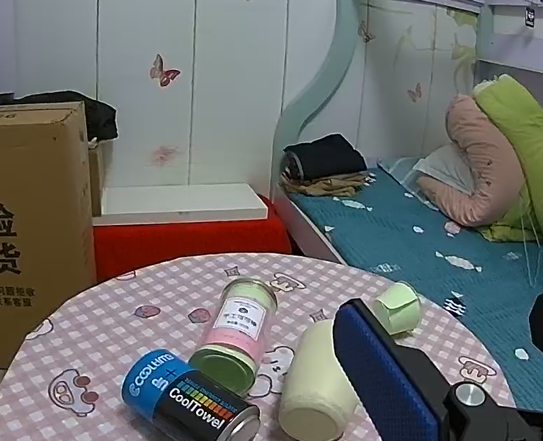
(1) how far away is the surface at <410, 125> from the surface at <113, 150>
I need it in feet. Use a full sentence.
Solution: Measured in 3D, the distance from the surface at <113, 150> to the surface at <410, 125> is 4.7 ft.
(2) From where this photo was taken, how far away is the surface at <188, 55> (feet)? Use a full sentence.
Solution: The surface at <188, 55> is at a depth of 5.5 ft.
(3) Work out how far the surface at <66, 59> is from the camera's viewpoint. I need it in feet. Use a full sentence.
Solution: The camera's distance to the surface at <66, 59> comes out to 5.0 ft.
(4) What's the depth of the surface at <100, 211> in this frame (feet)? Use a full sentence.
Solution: Looking through the camera, the surface at <100, 211> is about 4.9 ft away.
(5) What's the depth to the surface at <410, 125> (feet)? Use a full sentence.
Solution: The surface at <410, 125> is at a depth of 7.0 ft.
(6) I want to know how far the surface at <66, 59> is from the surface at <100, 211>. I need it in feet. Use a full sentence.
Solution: Measured point to point, the surface at <66, 59> and the surface at <100, 211> are 2.1 ft apart.
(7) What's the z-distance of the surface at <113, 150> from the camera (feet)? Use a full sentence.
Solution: The scene depth at the surface at <113, 150> is 5.7 ft.
